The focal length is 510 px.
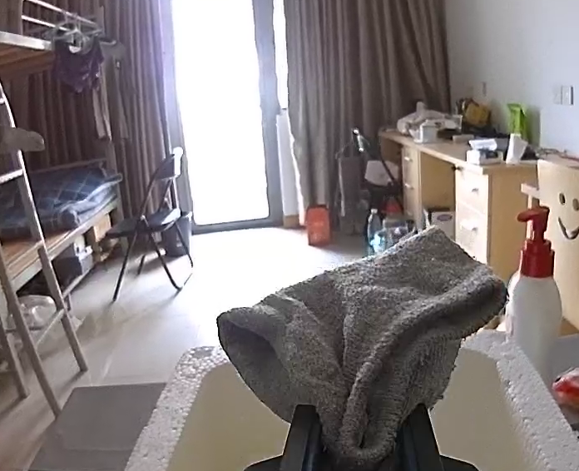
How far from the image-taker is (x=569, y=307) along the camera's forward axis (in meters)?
1.219

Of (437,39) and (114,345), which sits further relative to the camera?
(437,39)

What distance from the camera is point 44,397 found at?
185.4 centimetres

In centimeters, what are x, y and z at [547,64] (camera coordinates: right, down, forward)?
(121.7, -86.5, 216.6)

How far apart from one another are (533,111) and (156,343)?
2.191 metres

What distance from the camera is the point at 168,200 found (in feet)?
11.079

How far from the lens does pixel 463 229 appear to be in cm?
208.6

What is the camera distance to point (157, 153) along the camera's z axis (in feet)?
12.056

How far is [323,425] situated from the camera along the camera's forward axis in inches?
4.15

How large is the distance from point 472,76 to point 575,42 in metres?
1.287

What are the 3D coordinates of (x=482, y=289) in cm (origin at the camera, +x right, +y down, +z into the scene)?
(4.7, 1.3, 11.9)

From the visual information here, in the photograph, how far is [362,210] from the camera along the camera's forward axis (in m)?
3.362

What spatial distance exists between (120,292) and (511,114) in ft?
7.997

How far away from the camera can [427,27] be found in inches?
139.01

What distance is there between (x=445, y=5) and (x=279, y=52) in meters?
1.288

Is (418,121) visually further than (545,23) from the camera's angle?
Yes

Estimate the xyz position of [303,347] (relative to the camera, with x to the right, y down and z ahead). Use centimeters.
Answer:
(0.3, 2.6, 12.0)

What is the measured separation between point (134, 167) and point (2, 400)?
7.076ft

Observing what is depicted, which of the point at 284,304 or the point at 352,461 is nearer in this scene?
the point at 352,461

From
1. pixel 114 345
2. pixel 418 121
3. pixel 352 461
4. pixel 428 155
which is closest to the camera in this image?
pixel 352 461

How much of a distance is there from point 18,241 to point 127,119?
134.1 centimetres

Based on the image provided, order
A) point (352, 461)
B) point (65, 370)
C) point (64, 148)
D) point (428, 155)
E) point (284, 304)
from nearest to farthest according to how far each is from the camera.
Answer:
point (352, 461), point (284, 304), point (65, 370), point (428, 155), point (64, 148)

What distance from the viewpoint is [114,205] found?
11.481 feet
